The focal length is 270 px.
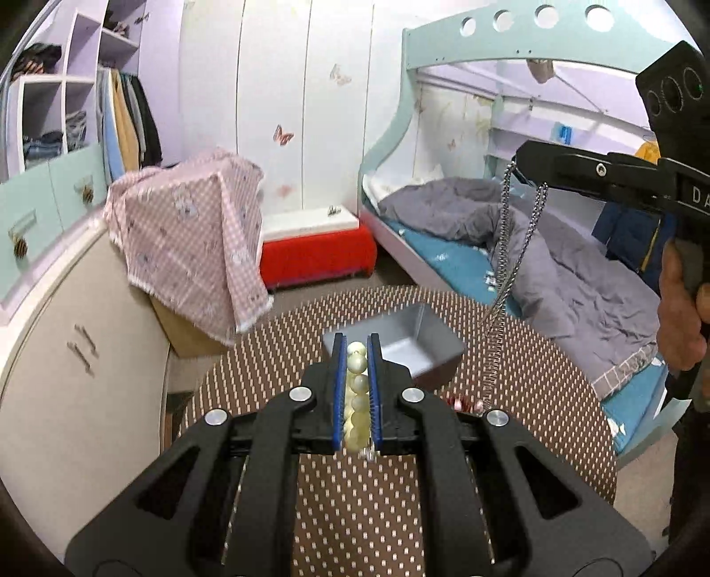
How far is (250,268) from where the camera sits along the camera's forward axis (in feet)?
3.066

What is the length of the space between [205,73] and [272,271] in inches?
48.60

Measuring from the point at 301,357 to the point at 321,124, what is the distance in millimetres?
1514

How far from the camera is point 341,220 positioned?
1.571 metres

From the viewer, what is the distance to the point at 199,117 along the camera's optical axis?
116.9cm

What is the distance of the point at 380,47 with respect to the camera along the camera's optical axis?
1281 millimetres

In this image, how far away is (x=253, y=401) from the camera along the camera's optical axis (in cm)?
28.5

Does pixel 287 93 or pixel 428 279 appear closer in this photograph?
pixel 428 279

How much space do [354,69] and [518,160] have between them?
1724 millimetres

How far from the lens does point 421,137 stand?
1.712 metres

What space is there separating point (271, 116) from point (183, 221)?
0.905 metres

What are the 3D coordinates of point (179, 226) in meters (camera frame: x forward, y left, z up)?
(0.813, 0.625, 0.170)

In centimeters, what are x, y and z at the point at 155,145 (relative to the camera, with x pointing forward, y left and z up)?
(100.1, 102.4, 65.7)

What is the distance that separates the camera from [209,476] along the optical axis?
0.042m

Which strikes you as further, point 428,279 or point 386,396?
point 428,279

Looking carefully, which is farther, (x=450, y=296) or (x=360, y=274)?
(x=360, y=274)

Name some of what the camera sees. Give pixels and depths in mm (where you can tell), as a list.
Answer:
- grey tray [417, 355]: 355 mm
- chain [504, 266]
- dotted table [355, 511]

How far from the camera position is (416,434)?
2.54 inches
